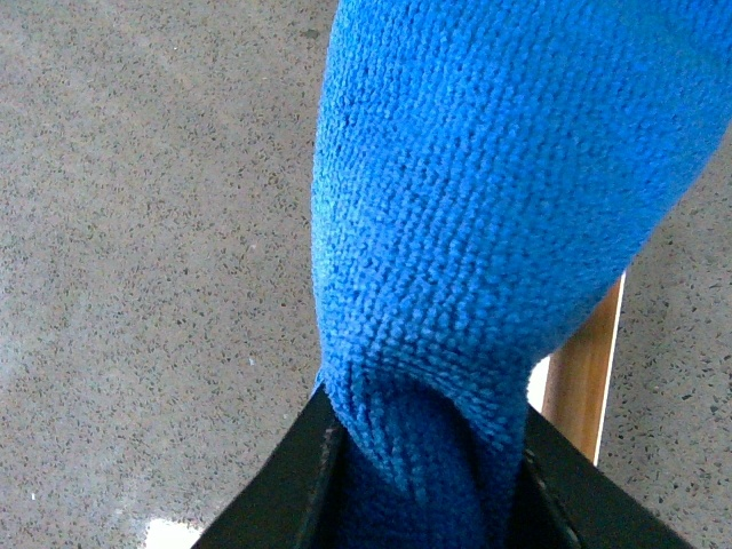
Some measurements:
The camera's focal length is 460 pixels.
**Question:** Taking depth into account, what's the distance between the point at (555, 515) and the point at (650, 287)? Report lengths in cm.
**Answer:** 19.5 centimeters

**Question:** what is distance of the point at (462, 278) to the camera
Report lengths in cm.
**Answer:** 6.6 centimeters

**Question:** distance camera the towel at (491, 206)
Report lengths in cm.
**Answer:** 6.8 centimeters

